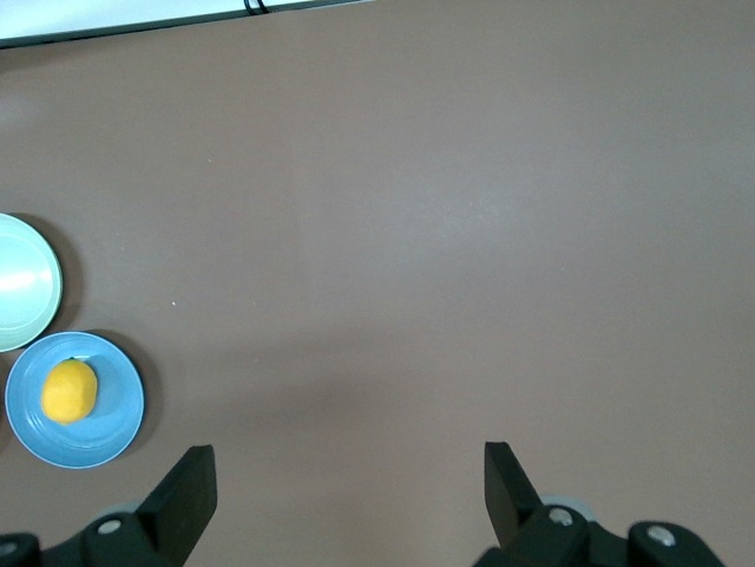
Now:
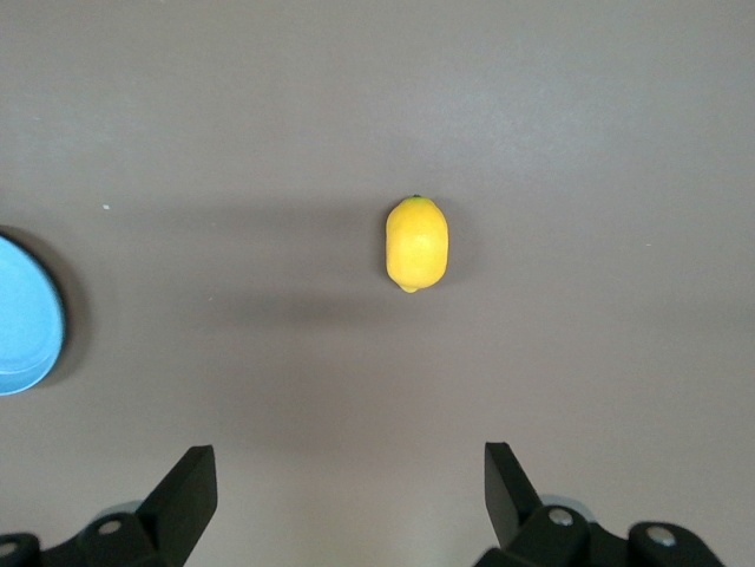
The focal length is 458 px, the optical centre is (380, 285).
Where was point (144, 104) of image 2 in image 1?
[200, 227]
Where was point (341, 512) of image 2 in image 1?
[379, 523]
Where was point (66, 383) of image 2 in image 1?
[144, 450]
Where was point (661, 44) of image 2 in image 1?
[531, 140]
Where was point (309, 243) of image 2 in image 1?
[326, 305]
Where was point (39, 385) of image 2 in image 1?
[124, 453]
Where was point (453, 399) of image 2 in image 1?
[450, 406]
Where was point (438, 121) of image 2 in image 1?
[401, 207]
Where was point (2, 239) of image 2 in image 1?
[99, 338]
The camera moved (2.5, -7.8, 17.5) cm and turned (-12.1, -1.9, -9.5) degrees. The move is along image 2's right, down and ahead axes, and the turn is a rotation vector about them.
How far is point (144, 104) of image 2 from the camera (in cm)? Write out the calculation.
Same point in image 1: (200, 227)
Lens distortion: small
Without the rotation = (200, 227) rotated by (12.1, 1.9, 9.5) degrees = (228, 96)
Parallax in x = 228 - 144 = 84 px
Pixels from centre = 228 - 380 = -152 px
Depth = (focal length * move right - pixels from centre * move ahead) / parallax = (458 * 2.5 - (-152) * 17.5) / 84 = (1145 - (-2660)) / 84 = 3805 / 84 = 45.3 cm
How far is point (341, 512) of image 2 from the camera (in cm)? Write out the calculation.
Same point in image 1: (379, 523)
Lens distortion: small
Without the rotation = (379, 523) rotated by (12.1, 1.9, 9.5) degrees = (365, 409)
Parallax in y = 409 - 512 = -103 px
Pixels from centre = 409 - 285 = 124 px
Depth = (focal length * move down - pixels from centre * move ahead) / parallax = (458 * (-7.8) - 124 * 17.5) / (-103) = (-3572.4 - 2170) / (-103) = -5742.4 / (-103) = 55.8 cm
